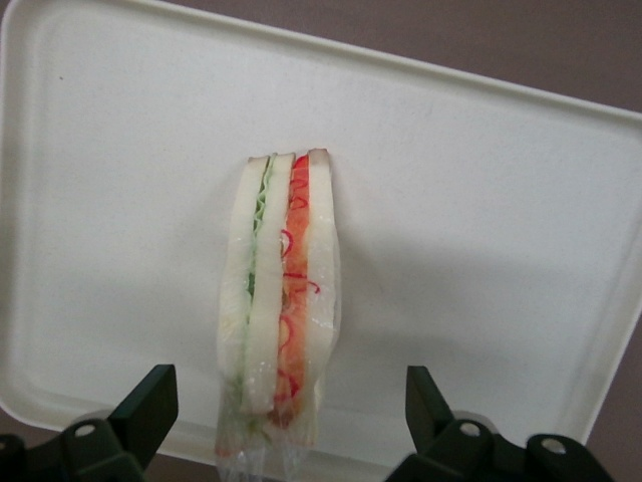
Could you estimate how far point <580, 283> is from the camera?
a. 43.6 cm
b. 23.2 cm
b
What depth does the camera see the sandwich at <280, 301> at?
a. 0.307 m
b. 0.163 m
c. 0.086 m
b
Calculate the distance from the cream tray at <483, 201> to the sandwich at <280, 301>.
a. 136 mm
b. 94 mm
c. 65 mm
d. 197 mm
a
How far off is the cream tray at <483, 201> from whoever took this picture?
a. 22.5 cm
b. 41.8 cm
a
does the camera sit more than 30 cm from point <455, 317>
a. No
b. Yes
a
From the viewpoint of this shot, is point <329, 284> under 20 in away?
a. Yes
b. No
a
